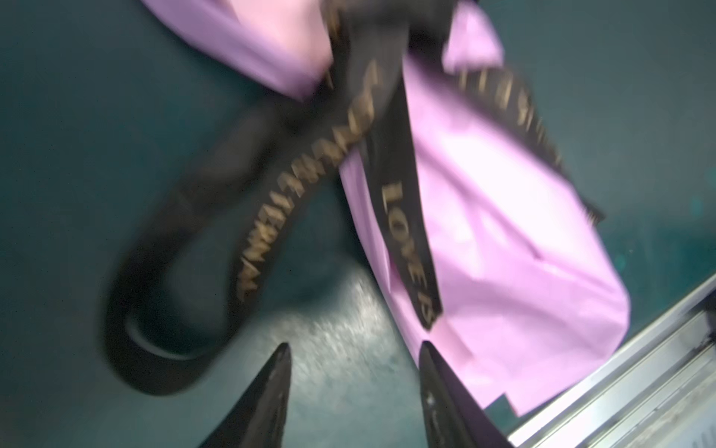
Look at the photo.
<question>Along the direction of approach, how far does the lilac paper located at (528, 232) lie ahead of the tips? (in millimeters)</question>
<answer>~42 millimeters</answer>
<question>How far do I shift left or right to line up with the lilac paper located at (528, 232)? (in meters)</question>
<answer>Right by 0.084 meters</answer>
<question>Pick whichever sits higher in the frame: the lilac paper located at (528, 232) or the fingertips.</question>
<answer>The lilac paper located at (528, 232)</answer>
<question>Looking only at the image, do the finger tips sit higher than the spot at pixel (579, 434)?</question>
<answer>Yes</answer>
